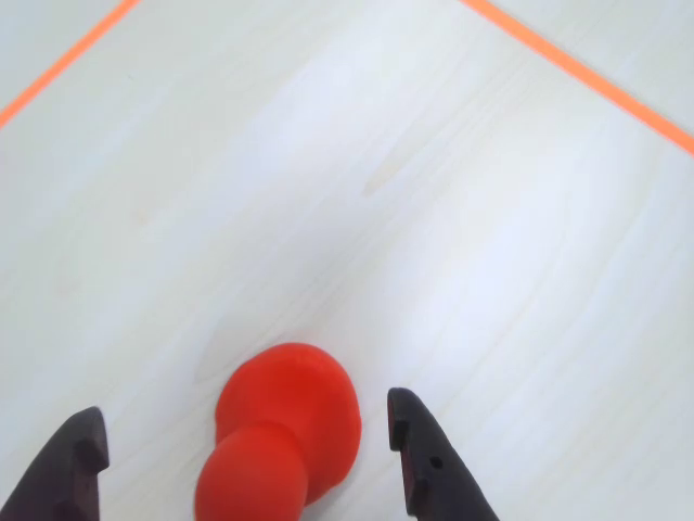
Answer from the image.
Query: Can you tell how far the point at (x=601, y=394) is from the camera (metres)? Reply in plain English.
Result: The point at (x=601, y=394) has a depth from the camera of 0.158 m.
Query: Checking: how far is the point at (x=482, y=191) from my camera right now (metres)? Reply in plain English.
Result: The camera is separated from the point at (x=482, y=191) by 0.195 m.
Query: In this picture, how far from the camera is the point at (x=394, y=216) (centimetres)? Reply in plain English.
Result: Along the camera's viewing axis, the point at (x=394, y=216) is 19.6 cm out.
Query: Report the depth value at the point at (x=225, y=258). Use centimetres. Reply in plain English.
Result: The distance from the camera to the point at (x=225, y=258) is 19.5 cm.
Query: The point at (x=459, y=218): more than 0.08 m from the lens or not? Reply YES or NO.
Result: YES
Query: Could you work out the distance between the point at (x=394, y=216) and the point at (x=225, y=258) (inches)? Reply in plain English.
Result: Straight-line distance, the point at (x=394, y=216) to the point at (x=225, y=258): 3.6 in.
